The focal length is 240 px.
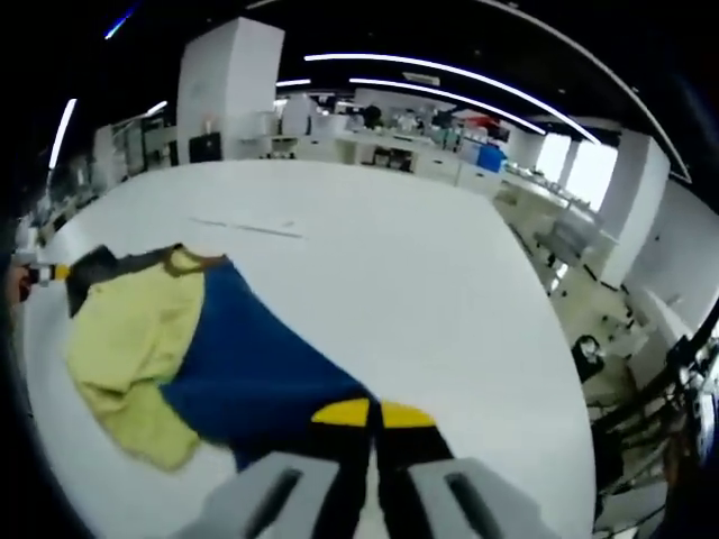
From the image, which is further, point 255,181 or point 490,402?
point 255,181

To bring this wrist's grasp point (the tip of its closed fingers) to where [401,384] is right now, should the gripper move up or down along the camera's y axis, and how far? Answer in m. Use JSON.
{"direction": "down", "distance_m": 0.032}

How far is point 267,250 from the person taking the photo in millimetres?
333

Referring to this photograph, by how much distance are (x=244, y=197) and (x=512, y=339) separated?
61.6cm

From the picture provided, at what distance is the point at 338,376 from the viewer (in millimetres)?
177

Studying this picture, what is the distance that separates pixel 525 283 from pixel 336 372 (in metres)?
0.367

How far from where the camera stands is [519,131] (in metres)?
3.611

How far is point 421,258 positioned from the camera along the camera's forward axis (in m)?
0.367

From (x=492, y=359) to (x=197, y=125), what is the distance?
3402mm

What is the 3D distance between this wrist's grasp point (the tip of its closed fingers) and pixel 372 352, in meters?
0.101

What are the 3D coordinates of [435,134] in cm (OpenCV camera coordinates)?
(152.3, -356.3, 441.2)

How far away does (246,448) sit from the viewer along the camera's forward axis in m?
0.126

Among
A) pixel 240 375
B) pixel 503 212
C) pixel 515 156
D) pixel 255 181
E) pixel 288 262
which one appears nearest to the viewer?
pixel 240 375

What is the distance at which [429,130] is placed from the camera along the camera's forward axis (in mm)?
4416

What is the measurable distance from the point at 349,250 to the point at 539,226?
2.303m

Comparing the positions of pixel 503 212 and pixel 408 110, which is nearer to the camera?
pixel 503 212

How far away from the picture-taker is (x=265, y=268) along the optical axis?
0.300 meters

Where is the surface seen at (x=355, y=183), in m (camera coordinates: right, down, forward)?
(-0.038, -0.304, 0.629)

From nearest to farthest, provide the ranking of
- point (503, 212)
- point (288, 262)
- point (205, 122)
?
point (288, 262), point (205, 122), point (503, 212)

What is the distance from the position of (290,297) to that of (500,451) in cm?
28.0

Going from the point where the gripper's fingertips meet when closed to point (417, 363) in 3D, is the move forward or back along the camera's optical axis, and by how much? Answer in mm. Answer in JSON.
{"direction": "forward", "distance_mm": 96}

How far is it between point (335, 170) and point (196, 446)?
823 mm

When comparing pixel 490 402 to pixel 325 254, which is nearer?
pixel 490 402

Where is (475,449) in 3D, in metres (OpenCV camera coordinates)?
(0.094, 0.141, 0.157)

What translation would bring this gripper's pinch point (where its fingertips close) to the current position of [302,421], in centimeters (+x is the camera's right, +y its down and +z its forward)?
(-5.7, 3.7, 1.4)

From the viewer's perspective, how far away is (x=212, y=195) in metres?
0.496

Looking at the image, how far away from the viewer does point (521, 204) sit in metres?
2.754
